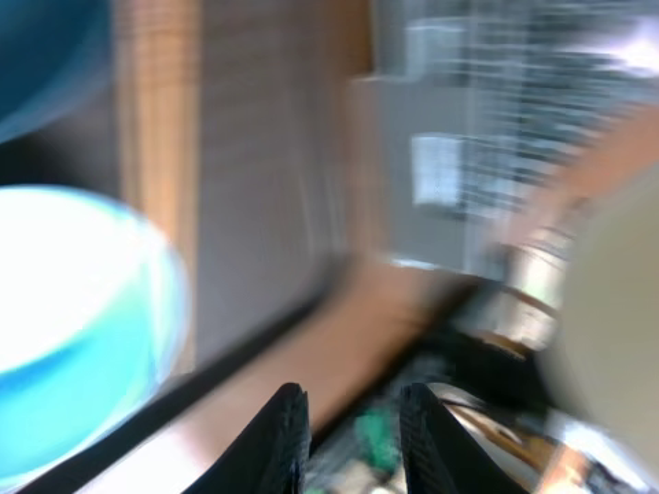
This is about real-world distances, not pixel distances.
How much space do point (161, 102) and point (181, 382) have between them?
0.551 feet

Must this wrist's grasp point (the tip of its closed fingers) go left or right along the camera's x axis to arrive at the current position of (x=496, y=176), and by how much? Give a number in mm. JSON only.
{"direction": "right", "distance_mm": 107}

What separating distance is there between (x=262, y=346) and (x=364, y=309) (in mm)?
113

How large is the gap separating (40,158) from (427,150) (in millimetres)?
231

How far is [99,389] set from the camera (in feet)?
0.692

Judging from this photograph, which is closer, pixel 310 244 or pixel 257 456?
pixel 257 456

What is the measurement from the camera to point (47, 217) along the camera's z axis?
20.2 centimetres

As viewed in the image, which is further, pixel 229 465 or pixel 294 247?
pixel 294 247

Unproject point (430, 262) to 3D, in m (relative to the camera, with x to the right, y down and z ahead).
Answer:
(0.084, 0.013, 0.369)

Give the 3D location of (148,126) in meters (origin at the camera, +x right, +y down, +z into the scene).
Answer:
(-0.088, -0.059, 0.221)

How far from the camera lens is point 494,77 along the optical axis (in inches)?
10.29

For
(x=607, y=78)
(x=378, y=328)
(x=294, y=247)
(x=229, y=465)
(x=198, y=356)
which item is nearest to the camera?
(x=229, y=465)

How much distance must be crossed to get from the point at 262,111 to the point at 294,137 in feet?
0.095

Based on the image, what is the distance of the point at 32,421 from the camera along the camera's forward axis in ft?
0.648

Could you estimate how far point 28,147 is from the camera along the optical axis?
0.626 ft

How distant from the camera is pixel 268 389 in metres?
0.346

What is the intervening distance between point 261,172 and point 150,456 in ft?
0.634

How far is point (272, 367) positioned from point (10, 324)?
6.96 inches

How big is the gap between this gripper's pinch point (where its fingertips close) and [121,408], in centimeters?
15.4

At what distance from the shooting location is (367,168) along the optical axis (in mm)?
343

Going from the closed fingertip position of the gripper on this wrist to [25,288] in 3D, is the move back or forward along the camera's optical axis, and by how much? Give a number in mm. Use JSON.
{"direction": "forward", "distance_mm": 110}

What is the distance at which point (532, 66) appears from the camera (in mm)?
447

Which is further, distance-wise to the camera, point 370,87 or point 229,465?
point 370,87

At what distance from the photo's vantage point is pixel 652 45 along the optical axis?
1.544 feet

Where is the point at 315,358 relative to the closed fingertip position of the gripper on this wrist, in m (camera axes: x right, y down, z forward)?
(-0.015, 0.060, 0.279)

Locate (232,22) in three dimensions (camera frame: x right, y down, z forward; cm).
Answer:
(-5.0, -11.7, 23.4)

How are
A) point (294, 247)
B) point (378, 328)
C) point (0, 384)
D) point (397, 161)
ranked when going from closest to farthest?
point (0, 384) → point (294, 247) → point (397, 161) → point (378, 328)
